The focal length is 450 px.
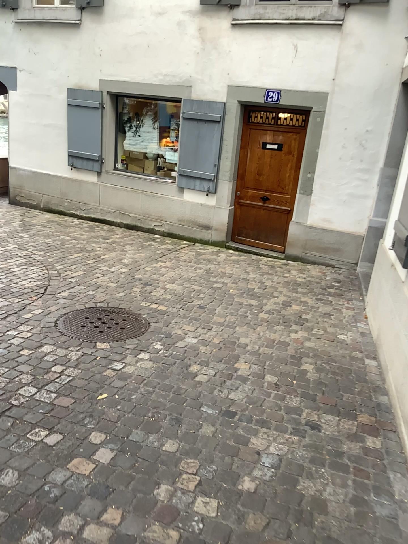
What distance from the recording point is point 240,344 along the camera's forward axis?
3463mm

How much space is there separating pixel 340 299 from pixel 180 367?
94.7 inches

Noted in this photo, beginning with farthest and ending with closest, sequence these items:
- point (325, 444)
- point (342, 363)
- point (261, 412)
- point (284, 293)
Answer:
point (284, 293), point (342, 363), point (261, 412), point (325, 444)

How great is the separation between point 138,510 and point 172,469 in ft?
0.91

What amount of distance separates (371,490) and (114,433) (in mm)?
1225

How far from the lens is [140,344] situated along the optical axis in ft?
10.9

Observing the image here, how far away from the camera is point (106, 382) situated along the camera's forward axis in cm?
273

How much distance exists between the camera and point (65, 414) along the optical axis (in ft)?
7.77

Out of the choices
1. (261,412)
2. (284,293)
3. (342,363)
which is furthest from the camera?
(284,293)

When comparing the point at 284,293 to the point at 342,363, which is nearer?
the point at 342,363

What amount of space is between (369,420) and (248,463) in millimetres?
854

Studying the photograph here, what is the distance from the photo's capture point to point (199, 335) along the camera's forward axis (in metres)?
3.57

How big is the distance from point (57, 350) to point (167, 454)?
1.30 meters

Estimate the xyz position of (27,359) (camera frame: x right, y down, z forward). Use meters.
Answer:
(-1.13, 0.60, 2.92)

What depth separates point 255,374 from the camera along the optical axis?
3.01 m

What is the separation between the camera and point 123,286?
14.9 ft

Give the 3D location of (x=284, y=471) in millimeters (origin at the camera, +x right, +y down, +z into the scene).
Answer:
(375, 946, 2078)

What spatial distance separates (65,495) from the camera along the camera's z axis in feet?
5.99

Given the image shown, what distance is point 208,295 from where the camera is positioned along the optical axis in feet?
14.8

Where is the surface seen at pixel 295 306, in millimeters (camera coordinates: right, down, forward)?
(903, 392, 4430)

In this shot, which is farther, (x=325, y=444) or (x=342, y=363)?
(x=342, y=363)

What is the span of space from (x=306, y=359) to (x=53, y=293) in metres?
2.34

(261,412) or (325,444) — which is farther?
(261,412)
